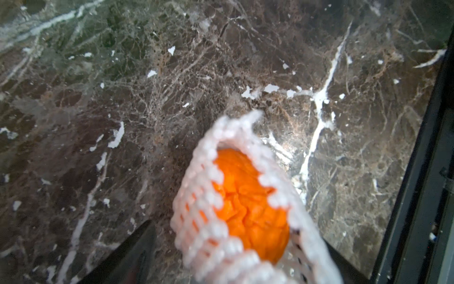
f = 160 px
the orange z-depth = 83 mm.
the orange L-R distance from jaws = Right: 17 mm.
